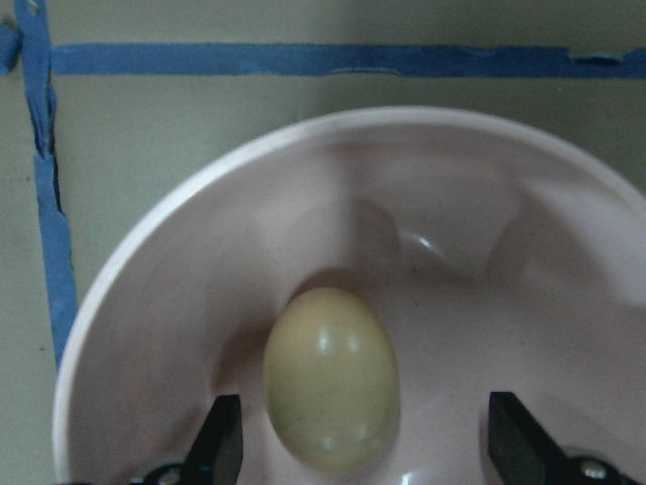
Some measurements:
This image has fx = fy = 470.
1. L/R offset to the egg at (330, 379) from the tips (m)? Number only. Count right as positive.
-0.011
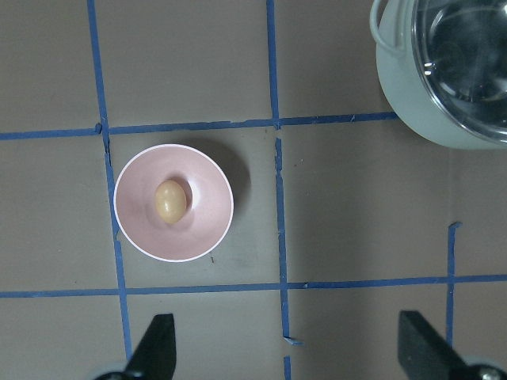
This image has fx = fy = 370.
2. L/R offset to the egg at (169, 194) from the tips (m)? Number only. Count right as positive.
-0.127
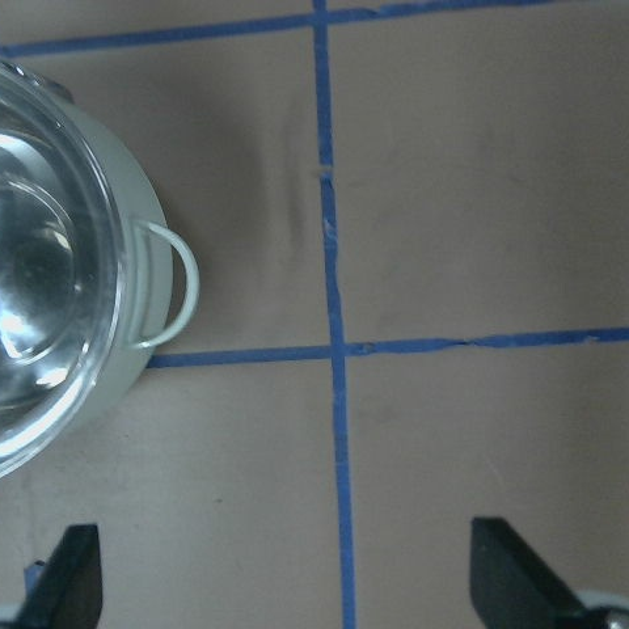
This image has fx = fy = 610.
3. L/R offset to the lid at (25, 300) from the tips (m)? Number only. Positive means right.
-0.155
